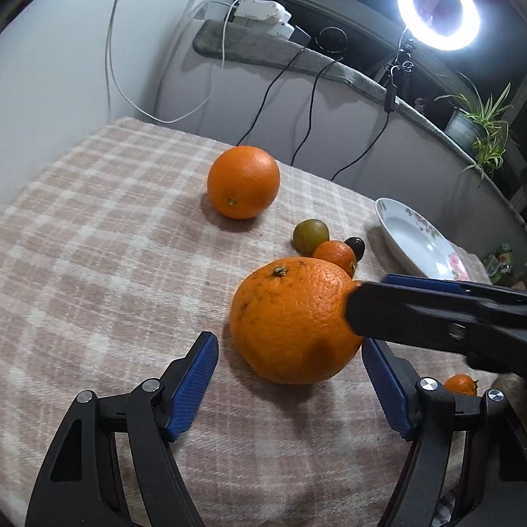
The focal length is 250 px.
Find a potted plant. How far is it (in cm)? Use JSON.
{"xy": [474, 127], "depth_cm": 47.6}
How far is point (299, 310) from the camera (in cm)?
10.7
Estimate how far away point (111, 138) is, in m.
0.225
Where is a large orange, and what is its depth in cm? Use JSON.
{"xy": [290, 330], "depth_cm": 10.5}
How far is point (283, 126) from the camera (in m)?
0.473
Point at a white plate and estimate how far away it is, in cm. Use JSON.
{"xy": [414, 240], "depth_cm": 35.0}
